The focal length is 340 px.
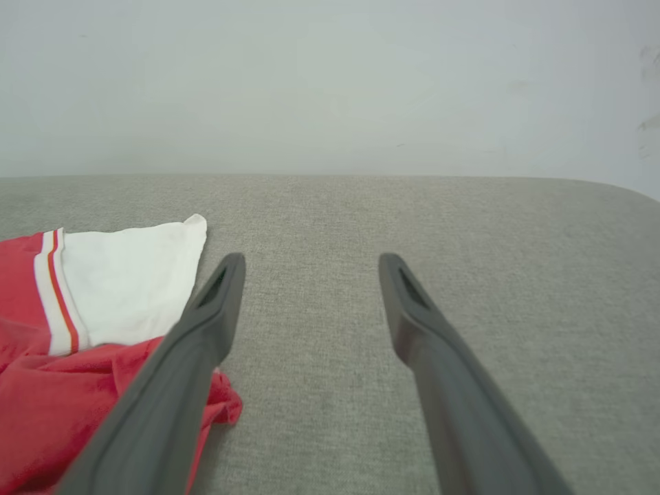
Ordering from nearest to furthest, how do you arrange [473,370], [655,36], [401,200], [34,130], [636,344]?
[473,370] < [636,344] < [401,200] < [655,36] < [34,130]

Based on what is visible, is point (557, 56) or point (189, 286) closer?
point (189, 286)

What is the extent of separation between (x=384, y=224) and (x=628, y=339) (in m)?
0.175

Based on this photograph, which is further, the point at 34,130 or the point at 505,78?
the point at 34,130

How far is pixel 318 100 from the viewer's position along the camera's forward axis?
0.513m

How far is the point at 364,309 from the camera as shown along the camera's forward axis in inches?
8.44

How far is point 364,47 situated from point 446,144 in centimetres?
19.4

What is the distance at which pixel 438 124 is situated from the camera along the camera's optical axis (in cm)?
52.5

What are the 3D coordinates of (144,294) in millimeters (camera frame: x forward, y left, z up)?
(218, 125, -32)

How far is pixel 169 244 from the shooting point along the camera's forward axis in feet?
0.861

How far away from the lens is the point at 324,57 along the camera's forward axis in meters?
0.480

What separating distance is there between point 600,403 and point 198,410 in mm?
198

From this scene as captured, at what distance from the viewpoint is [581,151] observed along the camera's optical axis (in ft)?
1.762

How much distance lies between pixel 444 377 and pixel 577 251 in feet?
0.861

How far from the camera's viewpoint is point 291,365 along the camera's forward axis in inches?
7.16

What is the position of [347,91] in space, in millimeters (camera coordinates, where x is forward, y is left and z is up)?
(504, -26, 236)

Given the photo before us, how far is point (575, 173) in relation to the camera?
1.830 feet

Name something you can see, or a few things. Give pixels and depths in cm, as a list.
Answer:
- pale wall (308, 83): 50.0 cm
